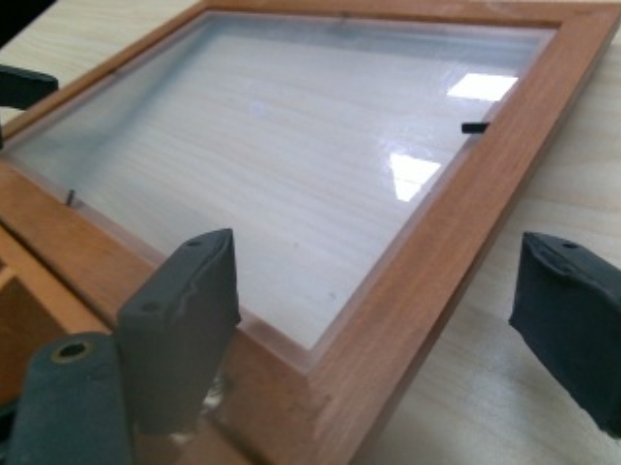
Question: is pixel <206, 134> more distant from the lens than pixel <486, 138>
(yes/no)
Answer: Yes.

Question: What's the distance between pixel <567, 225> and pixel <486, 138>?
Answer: 1.7 in.

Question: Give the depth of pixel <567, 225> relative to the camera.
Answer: 5.2 in.

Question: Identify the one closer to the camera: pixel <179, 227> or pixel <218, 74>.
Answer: Pixel <179, 227>.

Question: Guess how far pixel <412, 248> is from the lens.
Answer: 3.7 in.

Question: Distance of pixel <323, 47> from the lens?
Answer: 9.4 in.

